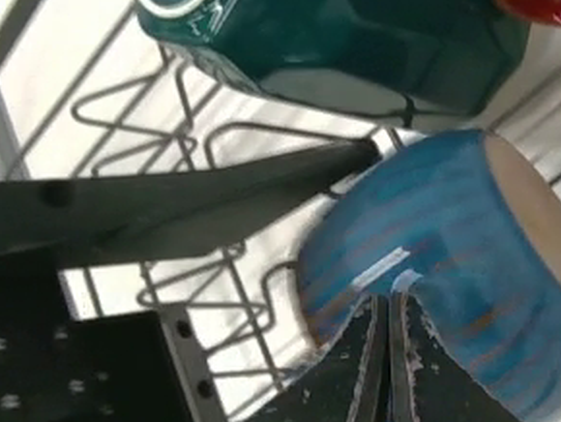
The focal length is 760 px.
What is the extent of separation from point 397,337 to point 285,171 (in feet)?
0.294

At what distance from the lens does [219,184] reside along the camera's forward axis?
197 millimetres

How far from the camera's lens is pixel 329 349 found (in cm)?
11.0

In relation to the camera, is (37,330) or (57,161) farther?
(57,161)

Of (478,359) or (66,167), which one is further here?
(66,167)

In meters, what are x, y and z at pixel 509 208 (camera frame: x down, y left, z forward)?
(-0.001, -0.055, 0.176)

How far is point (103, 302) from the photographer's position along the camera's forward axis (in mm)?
471

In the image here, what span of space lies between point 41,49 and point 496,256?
1.422ft

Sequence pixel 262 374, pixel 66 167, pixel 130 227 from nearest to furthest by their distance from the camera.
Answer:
pixel 130 227 < pixel 262 374 < pixel 66 167

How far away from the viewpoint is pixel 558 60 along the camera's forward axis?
0.847 feet

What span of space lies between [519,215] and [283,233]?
0.185 meters

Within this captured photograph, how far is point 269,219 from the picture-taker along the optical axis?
22.6 cm

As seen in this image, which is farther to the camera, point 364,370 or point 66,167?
point 66,167

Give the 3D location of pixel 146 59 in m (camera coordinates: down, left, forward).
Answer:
(-0.085, 0.073, 0.441)

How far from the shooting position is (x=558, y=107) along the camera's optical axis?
0.846ft

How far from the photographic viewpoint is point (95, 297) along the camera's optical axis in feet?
1.541

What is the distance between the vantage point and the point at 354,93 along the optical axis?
0.738 feet

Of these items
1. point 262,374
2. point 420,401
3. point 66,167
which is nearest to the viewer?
point 420,401

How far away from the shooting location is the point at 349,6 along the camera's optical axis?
0.196 meters

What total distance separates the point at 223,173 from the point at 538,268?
0.270 feet

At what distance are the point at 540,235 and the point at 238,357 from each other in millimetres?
218

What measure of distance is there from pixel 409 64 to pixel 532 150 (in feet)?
0.241

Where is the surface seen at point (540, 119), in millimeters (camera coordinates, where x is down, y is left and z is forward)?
(-33, -94, 263)
